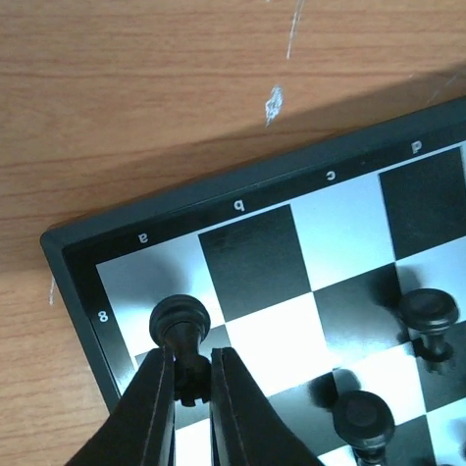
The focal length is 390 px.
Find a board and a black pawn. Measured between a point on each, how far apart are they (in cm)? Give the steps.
Board: pixel (300, 247), depth ≈ 12.6 cm
Black pawn: pixel (361, 414), depth ≈ 12.8 cm
Gap in the image plane ≈ 6.0 cm
Depth gap = 12.8 - 12.6 = 0.2 cm
Total distance = √(gap in the image plane² + depth gap²) = √(6.0² + 0.2²) = 6.0 cm
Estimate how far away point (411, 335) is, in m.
0.138
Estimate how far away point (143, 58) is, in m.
0.126
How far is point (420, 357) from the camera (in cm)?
13.6
